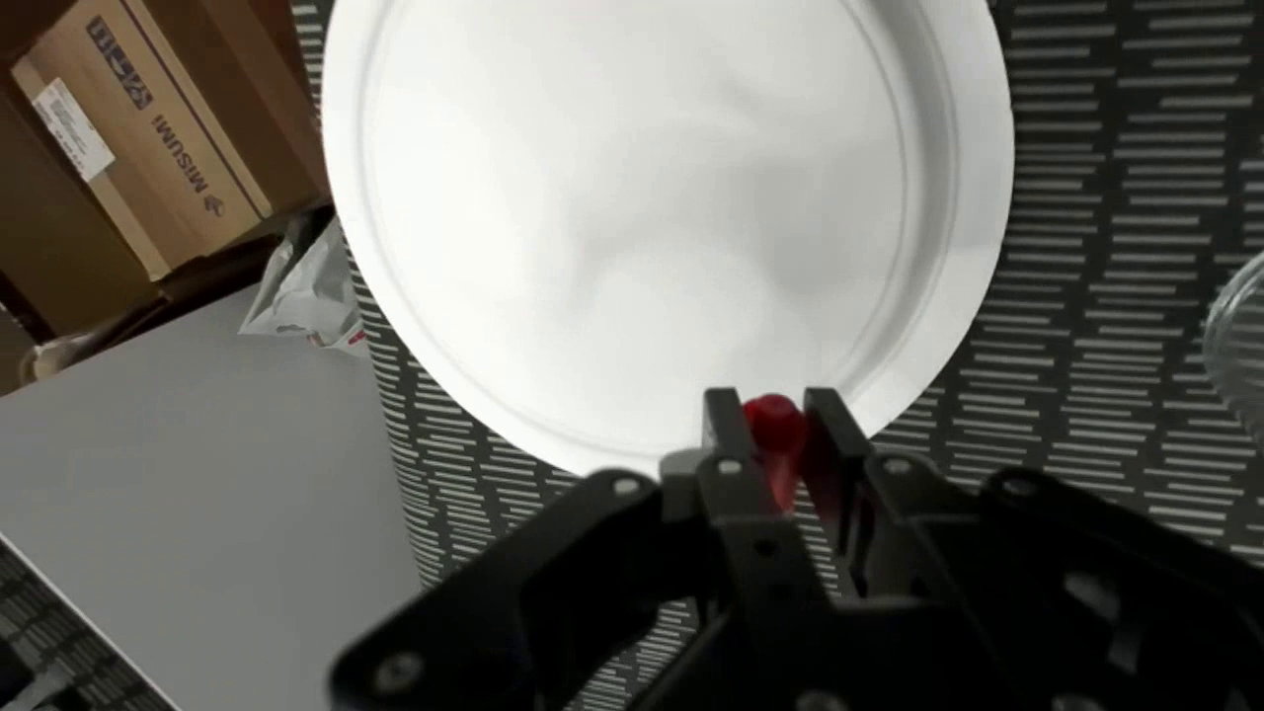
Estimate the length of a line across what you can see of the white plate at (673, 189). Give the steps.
Physical size ≈ 25.8 cm
Edges: (348, 237), (1000, 237)
Size in the image = 1000 - 348 = 652 px
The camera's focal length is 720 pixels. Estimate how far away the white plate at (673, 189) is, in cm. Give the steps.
Distance = focal length * physical size / size in the image = 720 * 25.8 / 652 = 28.5 cm
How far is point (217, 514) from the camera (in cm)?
79.7
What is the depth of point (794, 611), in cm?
8.5
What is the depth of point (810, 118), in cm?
24.0
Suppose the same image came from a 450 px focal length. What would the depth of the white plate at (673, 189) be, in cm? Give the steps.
Distance = focal length * physical size / size in the image = 450 * 25.8 / 652 = 17.8 cm
